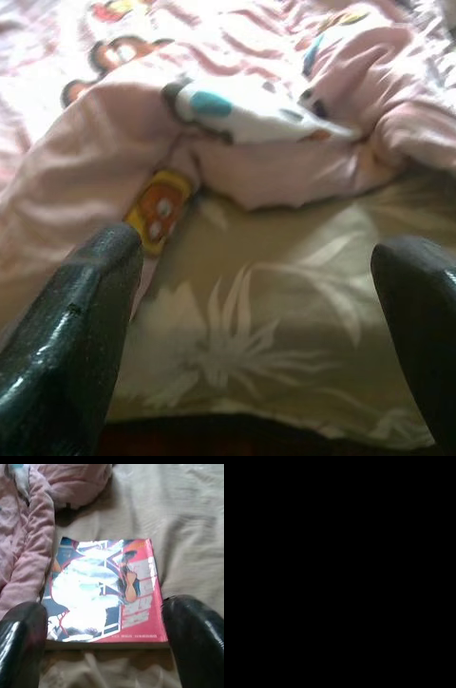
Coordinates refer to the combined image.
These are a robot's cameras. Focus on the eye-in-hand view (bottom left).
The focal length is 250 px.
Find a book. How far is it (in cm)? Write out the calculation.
Location: (103, 585)
Endpoints: (45, 592), (160, 592)
Span in the image = 160 - 45 = 115 px
Physical span ≈ 14.8 cm
Distance = focal length × physical span / span in the image = 250 × 14.8 / 115 = 32.2 cm
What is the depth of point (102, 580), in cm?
33.8
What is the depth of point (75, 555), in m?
0.385
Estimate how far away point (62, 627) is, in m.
0.281
